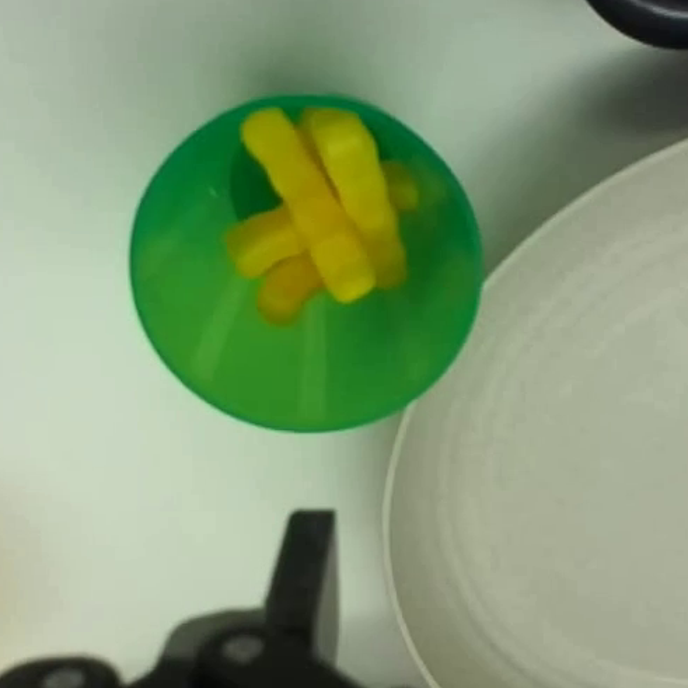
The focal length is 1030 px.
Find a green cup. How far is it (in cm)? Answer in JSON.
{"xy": [322, 373], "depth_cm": 26.4}
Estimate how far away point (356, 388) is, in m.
0.258
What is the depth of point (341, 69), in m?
0.280
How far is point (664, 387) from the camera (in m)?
0.325
